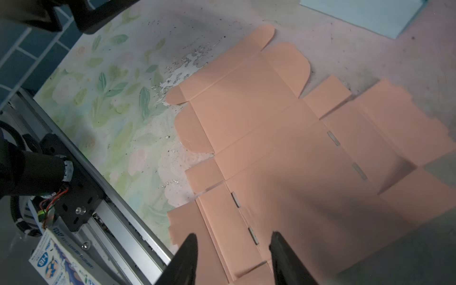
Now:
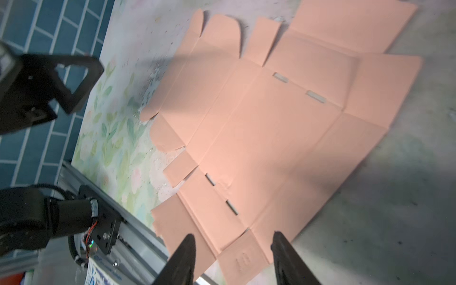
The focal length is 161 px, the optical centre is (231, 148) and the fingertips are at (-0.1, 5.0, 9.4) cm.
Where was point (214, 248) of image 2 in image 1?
[228, 271]
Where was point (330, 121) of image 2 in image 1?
[366, 198]
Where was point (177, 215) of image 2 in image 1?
[194, 225]
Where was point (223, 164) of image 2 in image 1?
[254, 191]
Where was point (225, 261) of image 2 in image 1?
out of view
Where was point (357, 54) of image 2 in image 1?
[402, 154]
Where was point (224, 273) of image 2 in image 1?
out of view
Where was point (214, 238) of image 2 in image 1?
[229, 260]
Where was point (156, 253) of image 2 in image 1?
[145, 250]
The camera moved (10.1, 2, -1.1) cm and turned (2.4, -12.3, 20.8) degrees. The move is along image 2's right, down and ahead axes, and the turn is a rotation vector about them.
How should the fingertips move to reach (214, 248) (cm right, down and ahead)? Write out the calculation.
Same point in image 1: (228, 271)
Lens distortion: small
With the camera's turn undone = (228, 271) rotated by (-2.4, 12.3, -20.8) degrees = (312, 274)
Shift in x = 312 - 214 = 98 px
Pixels from centre = 312 - 231 = 81 px
Depth = (focal length * move right - pixels from centre * move ahead) / shift = (161 * 10.1 - 81 * (-1.1)) / 98 = (1626.1 - (-89.1)) / 98 = 1715.2 / 98 = 17.5 cm
Right of the camera: about -2.0 cm
Down from the camera: about 10.1 cm
Offset = (right, down, depth) - fingertips = (-2.0, 10.1, 17.5) - (-0.1, 5.0, 9.4) = (-1.9, 5.1, 8.1) cm
Would closing now pinch that exact spot? no
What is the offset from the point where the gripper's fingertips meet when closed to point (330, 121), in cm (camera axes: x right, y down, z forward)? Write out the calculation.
Same point in image 1: (366, 198)
Lens distortion: small
With the camera's turn undone = (366, 198) rotated by (-2.4, 12.3, -20.8) degrees = (455, 147)
Shift in x = 455 - 330 = 125 px
Pixels from centre = 455 - 231 = 224 px
Depth = (focal length * move right - pixels from centre * move ahead) / shift = (161 * 10.1 - 224 * (-1.1)) / 125 = (1626.1 - (-246.4)) / 125 = 1872.5 / 125 = 15.0 cm
Right of the camera = (x - centre x) * depth / focal length = (330 - 231) * 15.0 / 161 = 9.2 cm
Down from the camera = (y - centre y) * depth / focal length = (121 - 148) * 15.0 / 161 = -2.5 cm
Offset = (right, down, depth) - fingertips = (9.2, -2.5, 15.0) - (-0.1, 5.0, 9.4) = (9.3, -7.5, 5.6) cm
Would closing now pinch that exact spot? no
